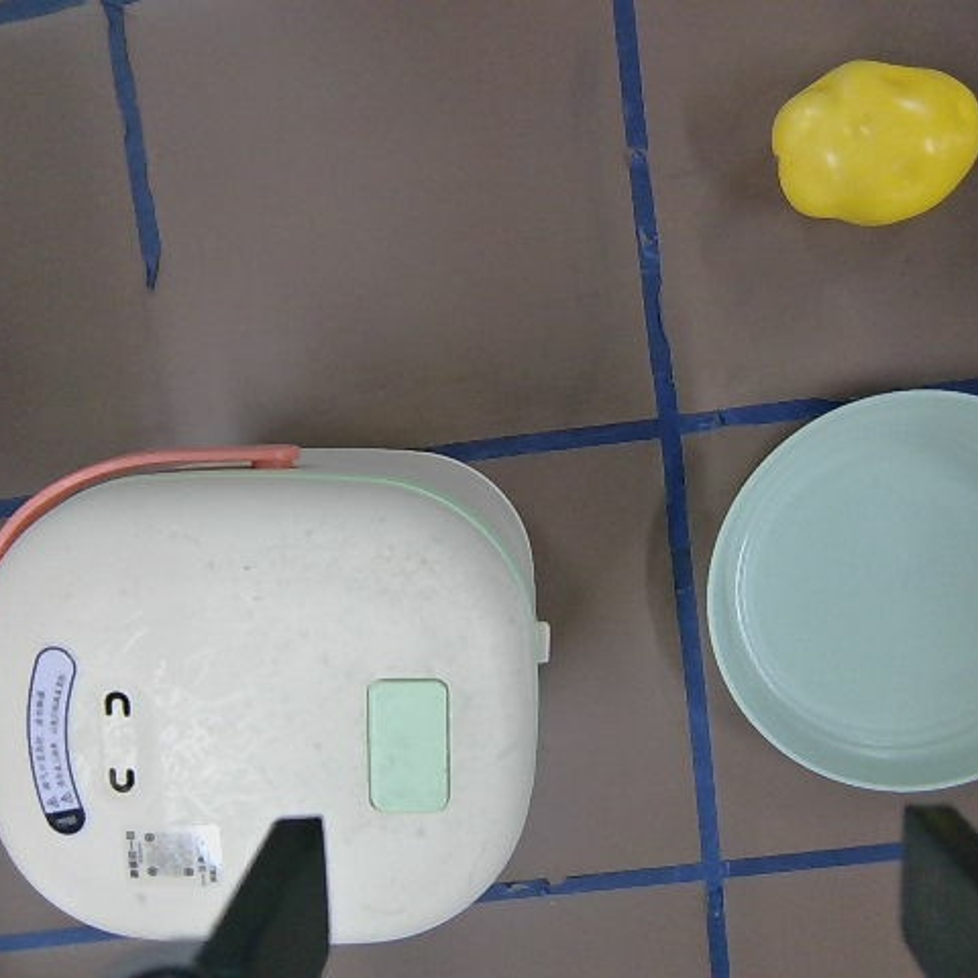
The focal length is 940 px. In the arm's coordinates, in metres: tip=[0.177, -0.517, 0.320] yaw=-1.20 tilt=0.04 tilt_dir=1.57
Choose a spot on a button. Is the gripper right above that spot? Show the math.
Button: pixel (408, 744)
Going straight down, the gripper lands at: (587, 553)
Gap right in the image ≈ -0.059 m
Gap up in the image ≈ -0.034 m
Image right, in the arm's axes = (cos(yaw), sin(yaw)) = (cos(-1.20), sin(-1.20)) = (0.362, -0.932)
Image up, in the arm's axes = (-sin(yaw), cos(yaw)) = (0.932, 0.362)
Move = gap right × image right + gap up × image up = -0.059 × (0.362, -0.932) + (-0.034) × (0.932, 0.362) = (-0.053, 0.043) m
New position = tip + move = (0.177, -0.517) + (-0.053, 0.043) = (0.124, -0.474) m
Distance to move = √((-0.053)² + 0.043²) = 0.068 m
Lined up (within 0.02 m)? 0.068 ≥ 0.02, so no
